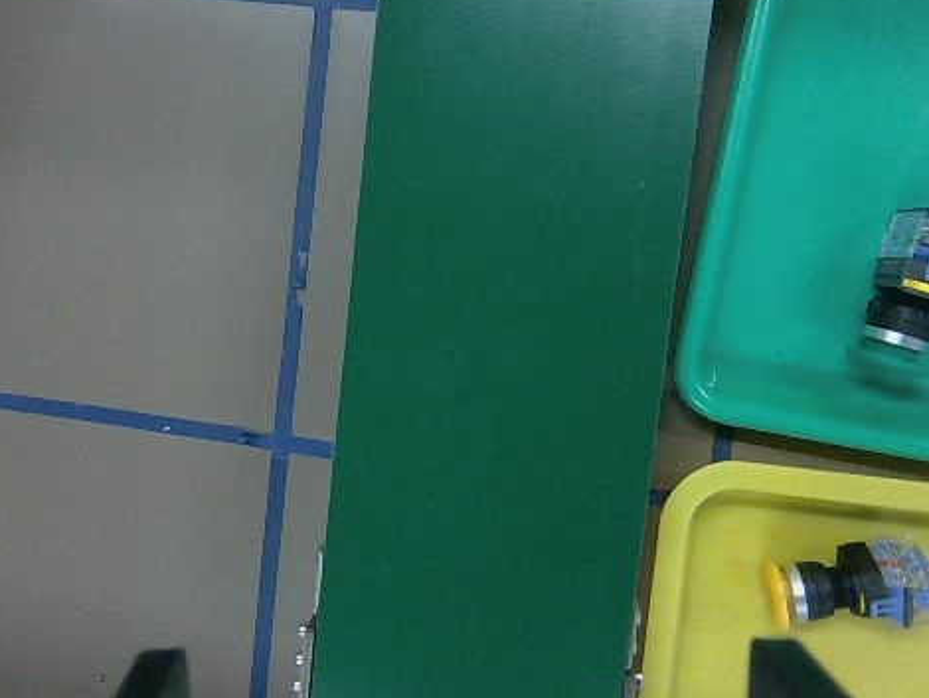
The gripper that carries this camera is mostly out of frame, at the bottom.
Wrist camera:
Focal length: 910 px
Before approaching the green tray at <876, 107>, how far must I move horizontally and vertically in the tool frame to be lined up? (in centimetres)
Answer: You'd move 22.9 centimetres right and 14.4 centimetres up.
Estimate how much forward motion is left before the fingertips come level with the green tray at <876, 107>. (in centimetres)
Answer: Looks like 31.2 centimetres.
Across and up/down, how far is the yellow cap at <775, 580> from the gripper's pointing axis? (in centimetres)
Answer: You'd move 17.7 centimetres right and 9.2 centimetres down.
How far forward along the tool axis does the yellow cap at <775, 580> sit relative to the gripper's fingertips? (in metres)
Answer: It's 0.289 metres.
